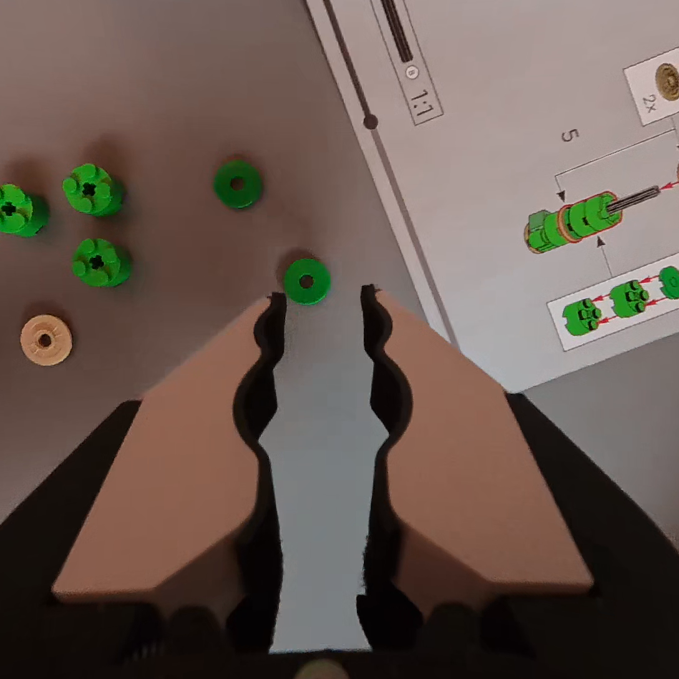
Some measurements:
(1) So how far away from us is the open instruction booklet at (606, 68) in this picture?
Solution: Along the camera's viewing axis, the open instruction booklet at (606, 68) is 0.171 metres out.
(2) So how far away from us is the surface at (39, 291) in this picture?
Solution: Along the camera's viewing axis, the surface at (39, 291) is 0.175 metres out.
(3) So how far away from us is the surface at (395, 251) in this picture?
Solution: Along the camera's viewing axis, the surface at (395, 251) is 0.175 metres out.
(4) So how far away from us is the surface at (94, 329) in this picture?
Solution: Along the camera's viewing axis, the surface at (94, 329) is 0.176 metres out.
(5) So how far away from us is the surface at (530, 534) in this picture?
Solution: Along the camera's viewing axis, the surface at (530, 534) is 0.070 metres out.
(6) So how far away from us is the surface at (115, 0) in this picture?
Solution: Along the camera's viewing axis, the surface at (115, 0) is 0.169 metres out.
